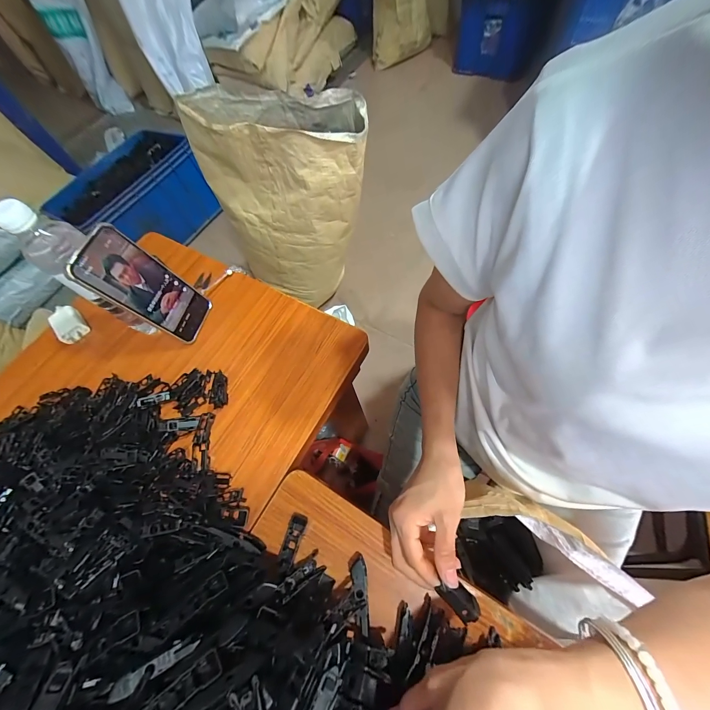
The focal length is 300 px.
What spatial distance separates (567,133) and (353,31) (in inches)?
104.86

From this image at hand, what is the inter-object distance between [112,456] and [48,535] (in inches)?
3.32

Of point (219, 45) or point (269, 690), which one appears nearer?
point (269, 690)

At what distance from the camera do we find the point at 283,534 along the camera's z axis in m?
0.338

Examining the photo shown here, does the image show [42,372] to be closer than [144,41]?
Yes

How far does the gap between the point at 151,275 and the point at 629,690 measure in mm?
597

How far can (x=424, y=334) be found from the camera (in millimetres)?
366

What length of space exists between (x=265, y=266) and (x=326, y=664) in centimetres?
89.7

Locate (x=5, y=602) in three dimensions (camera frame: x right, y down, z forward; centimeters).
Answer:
(-32.6, 23.1, 28.0)

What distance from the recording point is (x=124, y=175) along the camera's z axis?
4.371 feet

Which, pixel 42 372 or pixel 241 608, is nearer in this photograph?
pixel 241 608

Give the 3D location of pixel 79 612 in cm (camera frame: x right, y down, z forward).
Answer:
(-24.2, 22.7, 26.3)

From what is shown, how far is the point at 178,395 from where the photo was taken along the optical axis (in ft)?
1.368

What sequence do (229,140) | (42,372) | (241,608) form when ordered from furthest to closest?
(229,140) > (42,372) > (241,608)

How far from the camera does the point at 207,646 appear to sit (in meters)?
0.254

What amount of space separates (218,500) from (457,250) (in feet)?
1.216

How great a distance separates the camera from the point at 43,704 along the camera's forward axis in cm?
21.7

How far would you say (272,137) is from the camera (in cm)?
62.7

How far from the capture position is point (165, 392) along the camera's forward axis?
0.412 meters

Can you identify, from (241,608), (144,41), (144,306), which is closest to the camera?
(241,608)

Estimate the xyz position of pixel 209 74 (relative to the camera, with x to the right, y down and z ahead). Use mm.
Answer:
(-865, -1667, 1775)

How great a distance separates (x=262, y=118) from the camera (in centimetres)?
72.7

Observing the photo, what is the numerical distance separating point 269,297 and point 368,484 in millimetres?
594
